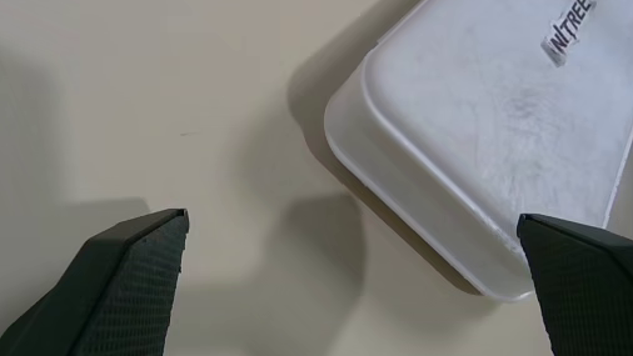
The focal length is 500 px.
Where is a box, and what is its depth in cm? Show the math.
Position in the image: (509, 104)
Edge pixels: (422, 1), (614, 194)
Apparent span = sqrt((614 - 422)^2 + (194 - 1)^2) = 272 px
Actual span: about 8.0 cm
Depth = focal length * actual span / apparent span = 500 * 8.0 / 272 = 14.7 cm
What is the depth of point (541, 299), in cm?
9.4
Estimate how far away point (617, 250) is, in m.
0.07
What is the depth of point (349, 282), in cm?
13.3
